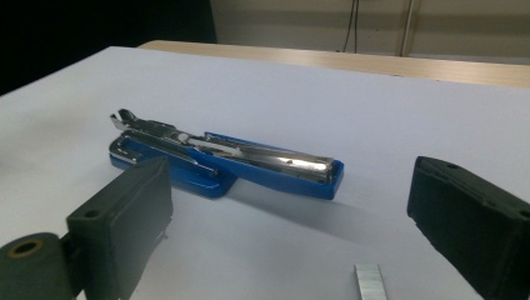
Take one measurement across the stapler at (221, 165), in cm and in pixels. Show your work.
Physical size ≈ 4.7 cm
Edges: (214, 197), (229, 136)
Size in the image = √((229 - 214)² + (197 - 136)²) = 63 px
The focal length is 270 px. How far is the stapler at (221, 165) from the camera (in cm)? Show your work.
Distance from the camera = focal length · physical size / size in the image = 270 · 4.7 / 63 = 20.1 cm
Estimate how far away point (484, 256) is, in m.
0.065
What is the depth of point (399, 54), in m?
1.294
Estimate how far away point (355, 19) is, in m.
1.260
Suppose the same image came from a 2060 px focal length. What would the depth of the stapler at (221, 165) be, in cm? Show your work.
Distance from the camera = focal length · physical size / size in the image = 2060 · 4.7 / 63 = 153.7 cm
